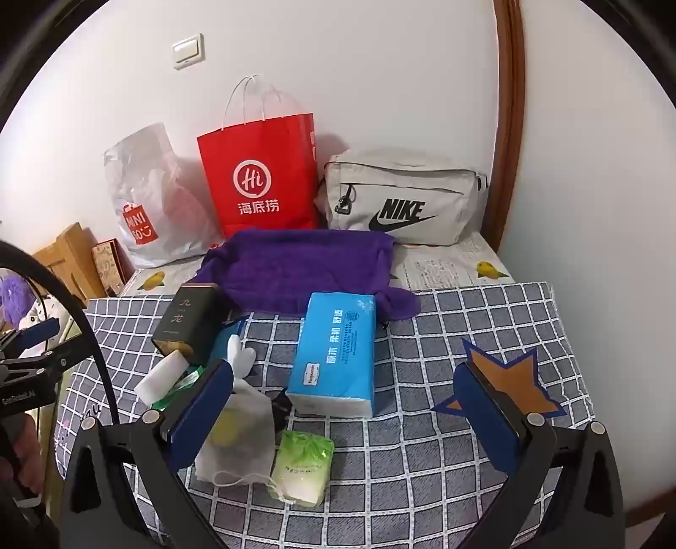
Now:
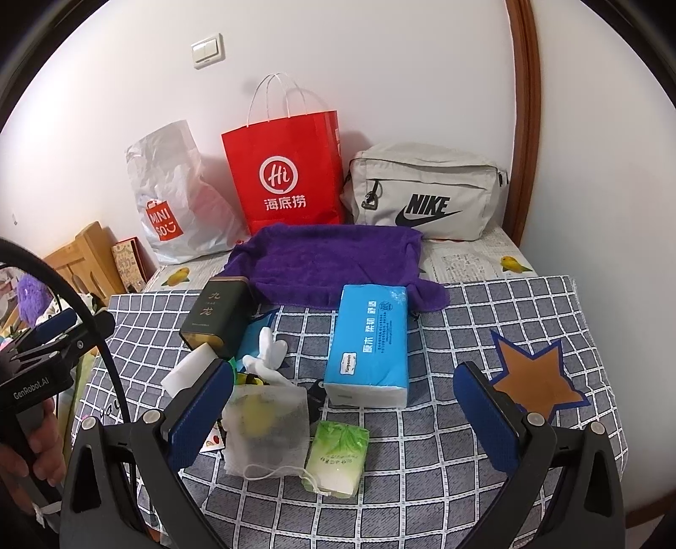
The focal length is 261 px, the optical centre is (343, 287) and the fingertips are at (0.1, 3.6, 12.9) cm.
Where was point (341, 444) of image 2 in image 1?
[306, 454]
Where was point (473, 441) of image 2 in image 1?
[440, 453]
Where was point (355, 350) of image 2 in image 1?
[319, 360]
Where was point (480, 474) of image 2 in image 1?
[447, 485]
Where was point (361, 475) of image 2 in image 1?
[326, 484]
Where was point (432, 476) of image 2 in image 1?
[397, 487]
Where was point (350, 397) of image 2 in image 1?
[315, 407]
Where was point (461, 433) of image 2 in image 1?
[427, 445]
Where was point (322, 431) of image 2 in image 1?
[286, 441]
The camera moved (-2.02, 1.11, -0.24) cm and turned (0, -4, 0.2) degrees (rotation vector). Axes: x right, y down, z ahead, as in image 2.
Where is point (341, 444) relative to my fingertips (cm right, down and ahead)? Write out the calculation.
In image 1: (306, 454)
Lens distortion: too large to triangulate
Depth by eye ≈ 22.5 cm
Right of the camera ≈ -0.2 cm
Down from the camera ≈ 15.7 cm
Offset = (right, down, depth) − fingertips = (-0.2, 15.7, 22.5) − (0.1, 3.6, 12.9) = (-0.3, 12.1, 9.6) cm
Between the fingers? no
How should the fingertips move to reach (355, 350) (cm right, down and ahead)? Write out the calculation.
In image 1: (319, 360)
Lens distortion: too large to triangulate
Depth by eye ≈ 27.8 cm
Right of the camera ≈ 1.3 cm
Down from the camera ≈ 6.9 cm
Offset = (right, down, depth) − fingertips = (1.3, 6.9, 27.8) − (0.1, 3.6, 12.9) = (1.2, 3.3, 14.9) cm
Between the fingers? no
